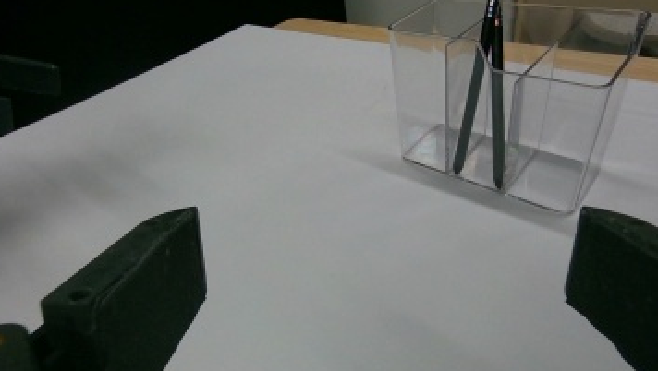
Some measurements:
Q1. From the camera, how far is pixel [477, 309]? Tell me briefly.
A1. Depth: 0.199 meters.

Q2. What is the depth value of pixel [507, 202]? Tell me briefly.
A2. Approximately 0.253 meters.

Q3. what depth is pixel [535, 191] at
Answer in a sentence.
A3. I'd say 0.239 meters.

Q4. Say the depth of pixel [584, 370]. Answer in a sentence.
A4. Its depth is about 0.166 meters.

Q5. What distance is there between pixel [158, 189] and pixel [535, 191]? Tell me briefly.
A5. Close to 0.287 meters.

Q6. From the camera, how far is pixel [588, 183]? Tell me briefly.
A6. Maybe 0.232 meters.

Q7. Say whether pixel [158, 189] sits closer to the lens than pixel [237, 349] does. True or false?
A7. False.

